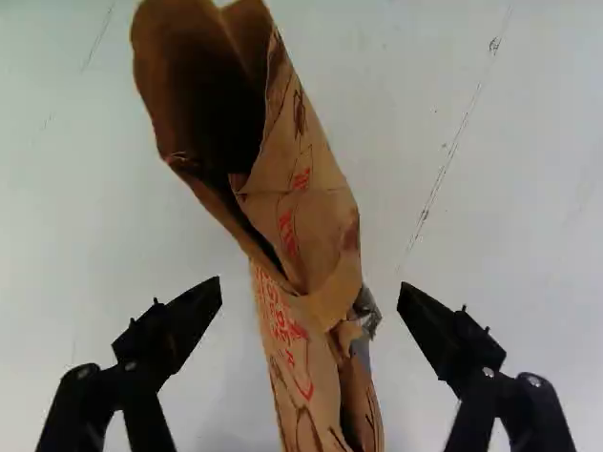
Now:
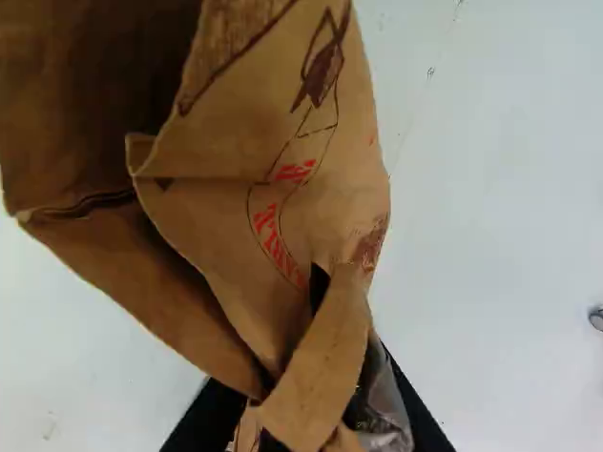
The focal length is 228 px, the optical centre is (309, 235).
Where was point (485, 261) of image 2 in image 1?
[565, 335]
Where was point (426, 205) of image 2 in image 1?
[485, 257]
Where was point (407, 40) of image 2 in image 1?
out of view
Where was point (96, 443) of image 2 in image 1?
out of view
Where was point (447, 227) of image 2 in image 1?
[514, 289]
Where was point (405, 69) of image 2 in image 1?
[456, 40]
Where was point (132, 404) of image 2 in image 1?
out of view
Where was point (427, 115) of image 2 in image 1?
[490, 116]
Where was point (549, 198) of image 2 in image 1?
out of view
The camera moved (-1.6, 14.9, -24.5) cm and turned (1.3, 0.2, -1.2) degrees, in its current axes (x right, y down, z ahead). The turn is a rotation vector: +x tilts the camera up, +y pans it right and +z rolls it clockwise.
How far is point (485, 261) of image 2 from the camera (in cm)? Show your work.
In image 1: (565, 335)
Lens distortion: too large to triangulate
Depth by eye ≈ 68.8 cm
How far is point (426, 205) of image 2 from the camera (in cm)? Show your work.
In image 1: (485, 257)
Lens distortion: small
Corrected for the turn = (485, 257) rotated by (-1.3, -0.2, 1.2) degrees = (484, 266)
Parallax in y = 266 - 205 = 61 px
Pixels from centre = 266 - 235 = 31 px
Depth = (focal length * move down - pixels from centre * move ahead) / parallax = (228 * 14.9 - 31 * (-24.5)) / 61 = (3397.2 - (-759.5)) / 61 = 4156.7 / 61 = 68.1 cm
